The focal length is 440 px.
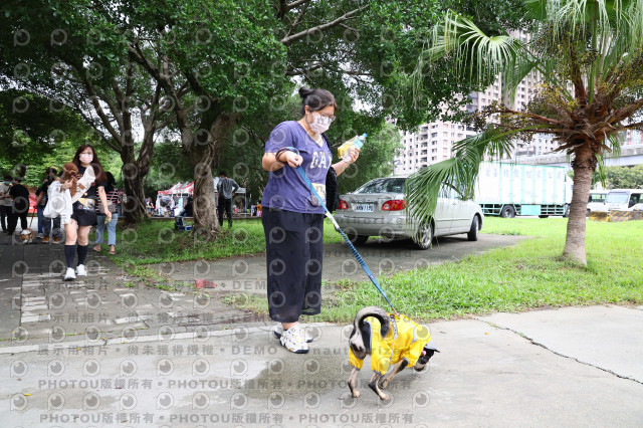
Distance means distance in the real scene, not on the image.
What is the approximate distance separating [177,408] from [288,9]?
358 inches

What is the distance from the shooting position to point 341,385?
2.73 metres

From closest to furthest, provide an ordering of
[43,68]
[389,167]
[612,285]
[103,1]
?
[612,285], [103,1], [43,68], [389,167]

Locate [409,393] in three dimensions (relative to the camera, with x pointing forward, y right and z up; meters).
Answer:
(2.62, 0.52, -1.06)

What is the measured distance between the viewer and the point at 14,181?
12.0m

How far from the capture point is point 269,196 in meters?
3.36

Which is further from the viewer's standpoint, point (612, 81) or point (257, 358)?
point (612, 81)

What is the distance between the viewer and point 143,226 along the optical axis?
1617 centimetres

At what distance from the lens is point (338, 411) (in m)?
2.40

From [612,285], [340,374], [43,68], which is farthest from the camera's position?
[43,68]

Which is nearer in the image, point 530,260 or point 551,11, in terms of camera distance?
point 551,11

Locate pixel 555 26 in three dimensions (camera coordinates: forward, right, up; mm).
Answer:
(5449, 2871, 2303)

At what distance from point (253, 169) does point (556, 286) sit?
25678mm

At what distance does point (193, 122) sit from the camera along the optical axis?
66.4 feet

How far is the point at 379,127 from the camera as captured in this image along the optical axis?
12.6m

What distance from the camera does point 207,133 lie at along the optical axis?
380 inches

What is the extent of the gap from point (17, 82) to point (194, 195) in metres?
8.02

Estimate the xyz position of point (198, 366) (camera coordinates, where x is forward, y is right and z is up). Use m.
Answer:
(2.97, -0.82, -1.02)

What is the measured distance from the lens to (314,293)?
354 cm

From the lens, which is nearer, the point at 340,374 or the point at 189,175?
the point at 340,374

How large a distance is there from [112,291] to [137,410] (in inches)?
128

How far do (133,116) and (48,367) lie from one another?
65.5 feet

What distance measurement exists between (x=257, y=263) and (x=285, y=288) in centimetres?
430
